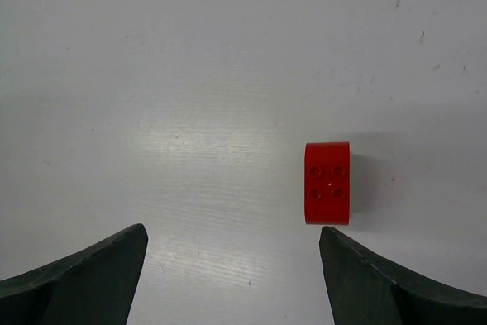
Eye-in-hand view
Whether the red lego at [327, 160] is to the gripper's right. Yes or no?
Yes
Would the red lego at [327, 160] remain out ahead of the end effector after it moves 36 mm forward? Yes or no?
Yes
